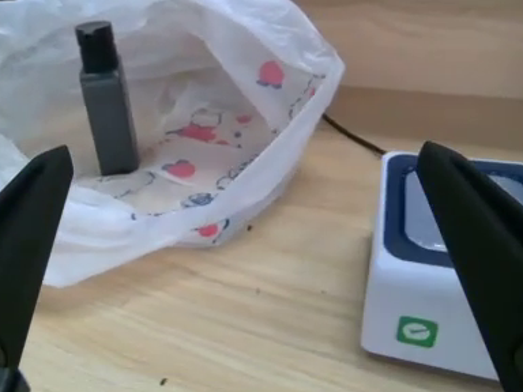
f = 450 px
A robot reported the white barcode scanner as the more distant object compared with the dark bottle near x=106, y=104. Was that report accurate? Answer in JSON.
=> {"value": "no"}
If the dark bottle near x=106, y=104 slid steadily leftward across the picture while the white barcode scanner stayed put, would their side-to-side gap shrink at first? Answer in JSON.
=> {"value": "no"}
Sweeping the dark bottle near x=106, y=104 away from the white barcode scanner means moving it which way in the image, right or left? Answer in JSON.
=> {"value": "left"}
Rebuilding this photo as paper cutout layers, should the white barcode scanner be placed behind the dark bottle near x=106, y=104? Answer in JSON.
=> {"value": "no"}
